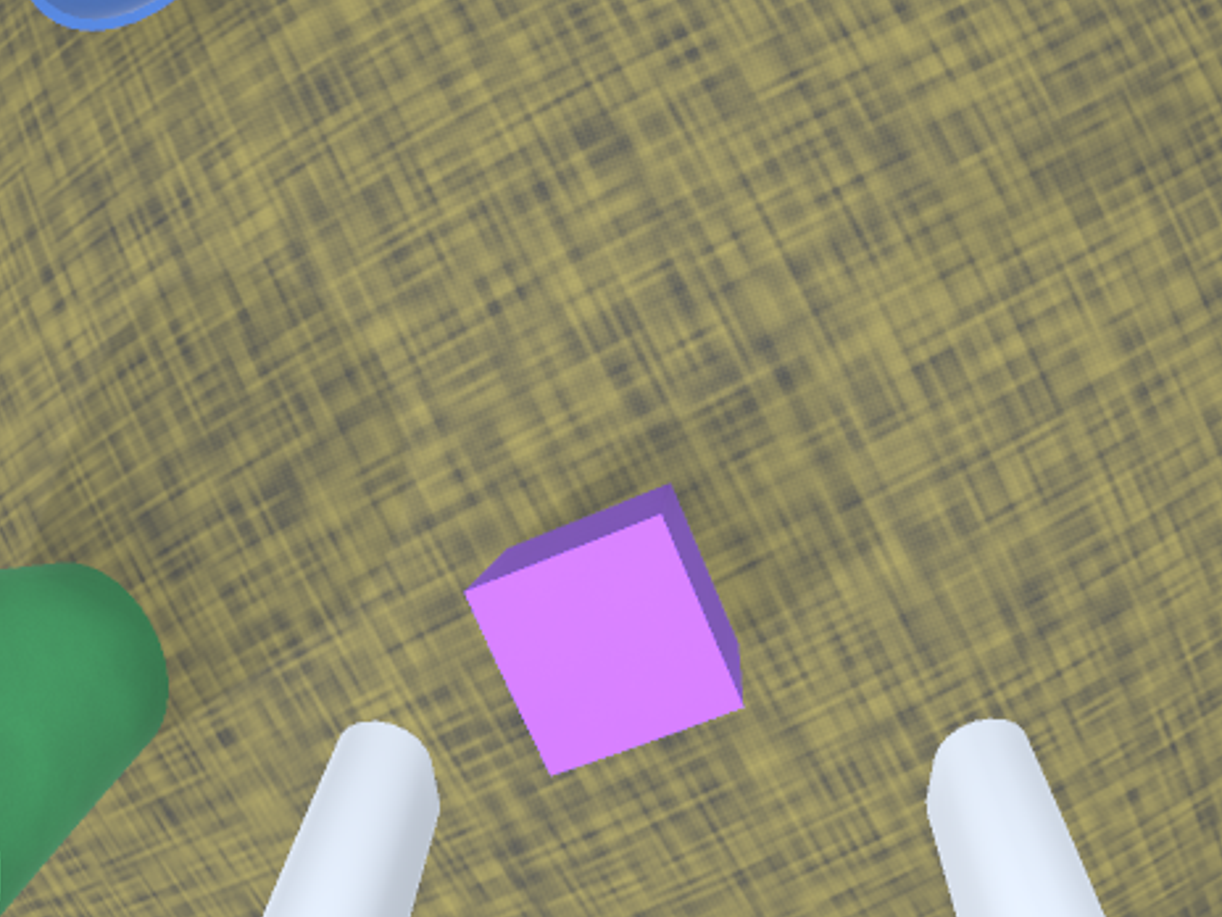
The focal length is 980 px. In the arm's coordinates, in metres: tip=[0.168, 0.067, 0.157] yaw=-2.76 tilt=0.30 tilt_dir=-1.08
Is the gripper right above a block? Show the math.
Block: at (609, 631)
Where the gripper would land: (693, 629)
Gap right in the image ≈ -0.015 m
Gap up in the image ≈ 0.000 m
Image right, in the arm's axes = (cos(yaw), sin(yaw)) = (cos(-2.76), sin(-2.76)) = (-0.928, -0.372)
Image up, in the arm's axes = (-sin(yaw), cos(yaw)) = (0.372, -0.928)
Move = gap right × image right + gap up × image up = -0.015 × (-0.928, -0.372) + 0.000 × (0.372, -0.928) = (0.014, 0.006) m
Goal = tip + move = (0.168, 0.067) + (0.014, 0.006) = (0.182, 0.073) m
Distance to move = √(0.014² + 0.006²) = 0.015 m
Lined up (within 0.02 m)? 0.015 < 0.02, so yes
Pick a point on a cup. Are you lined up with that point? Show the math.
Cup: at (9, 702)
Where the gripper would land: (693, 629)
Gap right in the image ≈ -0.130 m
Gap up in the image ≈ -0.013 m
Image right, in the arm's axes = (cos(yaw), sin(yaw)) = (cos(-2.76), sin(-2.76)) = (-0.928, -0.372)
Image up, in the arm's axes = (-sin(yaw), cos(yaw)) = (0.372, -0.928)
Move = gap right × image right + gap up × image up = -0.130 × (-0.928, -0.372) + (-0.013) × (0.372, -0.928) = (0.116, 0.060) m
Goal = tip + move = (0.168, 0.067) + (0.116, 0.060) = (0.284, 0.127) m
Distance to move = √(0.116² + 0.060²) = 0.131 m
Lined up (within 0.02 m)? 0.131 ≥ 0.02, so no
